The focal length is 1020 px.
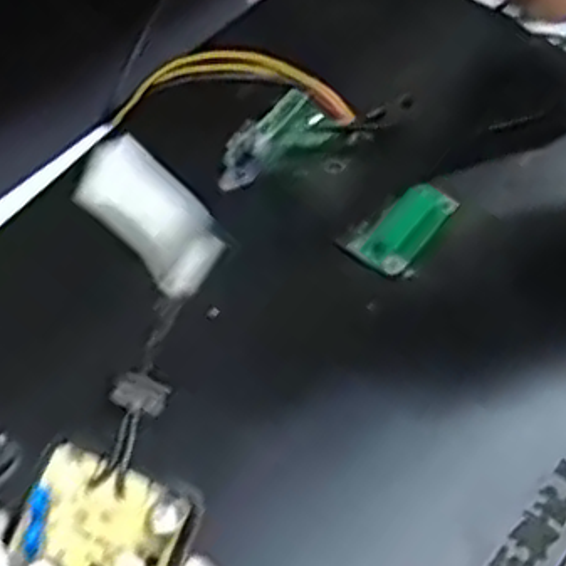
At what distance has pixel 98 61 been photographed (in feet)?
1.40

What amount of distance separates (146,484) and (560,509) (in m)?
0.15

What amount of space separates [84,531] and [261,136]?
0.18 m

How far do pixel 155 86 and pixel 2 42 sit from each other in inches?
2.68

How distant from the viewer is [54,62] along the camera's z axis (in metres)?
0.42

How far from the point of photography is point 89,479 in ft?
0.80

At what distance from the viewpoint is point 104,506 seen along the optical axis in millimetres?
243

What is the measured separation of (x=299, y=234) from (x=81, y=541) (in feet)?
0.54

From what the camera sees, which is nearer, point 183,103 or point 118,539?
point 118,539

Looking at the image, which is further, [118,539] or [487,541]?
[487,541]

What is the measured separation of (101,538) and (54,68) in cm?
23.8

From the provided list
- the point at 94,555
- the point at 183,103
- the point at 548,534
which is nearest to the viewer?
the point at 94,555

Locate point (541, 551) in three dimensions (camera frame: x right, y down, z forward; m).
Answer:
(0.081, 0.084, 0.316)

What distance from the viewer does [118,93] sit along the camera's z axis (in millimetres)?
433

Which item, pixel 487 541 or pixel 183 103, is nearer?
pixel 487 541

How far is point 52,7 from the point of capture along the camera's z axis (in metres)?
0.41

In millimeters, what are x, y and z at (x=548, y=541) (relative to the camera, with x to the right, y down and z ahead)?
(83, 81, 318)

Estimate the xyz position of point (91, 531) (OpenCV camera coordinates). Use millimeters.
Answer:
(-44, 58, 242)

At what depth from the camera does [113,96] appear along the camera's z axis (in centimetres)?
43.2

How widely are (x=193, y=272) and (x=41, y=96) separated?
0.18 metres

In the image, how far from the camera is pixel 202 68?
0.39 meters

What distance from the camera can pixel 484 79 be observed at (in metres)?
0.30

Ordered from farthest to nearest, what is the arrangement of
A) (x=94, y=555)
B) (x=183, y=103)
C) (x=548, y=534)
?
(x=183, y=103) → (x=548, y=534) → (x=94, y=555)
